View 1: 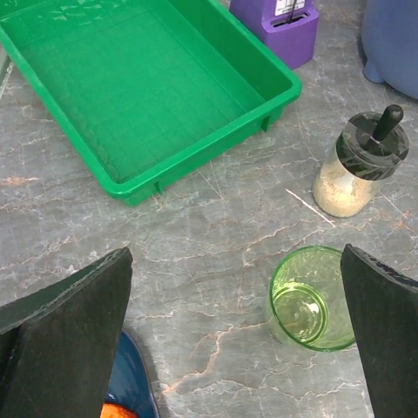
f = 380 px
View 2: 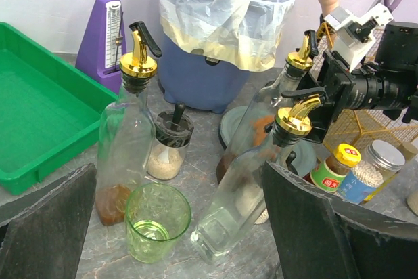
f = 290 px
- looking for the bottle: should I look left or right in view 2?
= left
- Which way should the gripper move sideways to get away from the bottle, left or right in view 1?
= left
